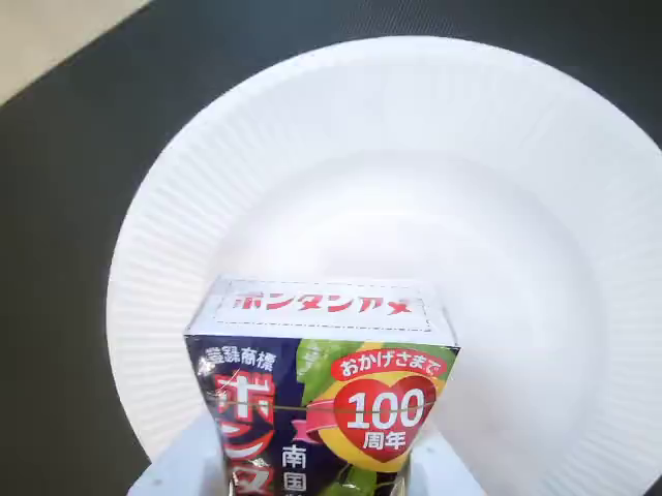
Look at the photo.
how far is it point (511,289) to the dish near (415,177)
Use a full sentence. Point (511,289) and the dish near (415,177) are 56 millimetres apart.
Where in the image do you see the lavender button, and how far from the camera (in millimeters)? I'd need a view that shows the lavender button, and this one doesn't.
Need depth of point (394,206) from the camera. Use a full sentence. In camera coordinates, point (394,206) has a depth of 137 millimetres.
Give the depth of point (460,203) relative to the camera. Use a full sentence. The range from the camera to point (460,203) is 134 millimetres.
